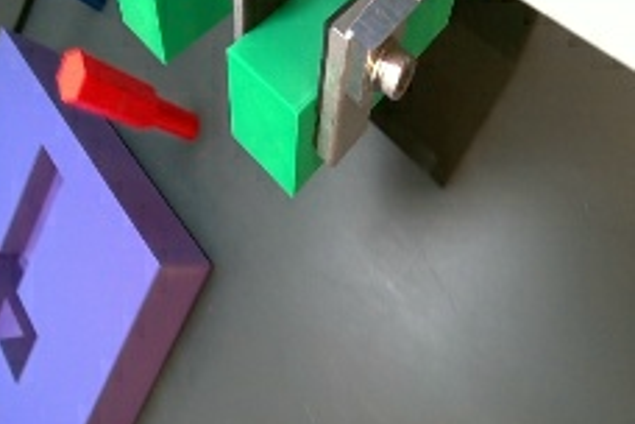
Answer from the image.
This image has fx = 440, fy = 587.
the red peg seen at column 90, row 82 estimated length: 0.097 m
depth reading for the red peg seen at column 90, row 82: 0.229 m
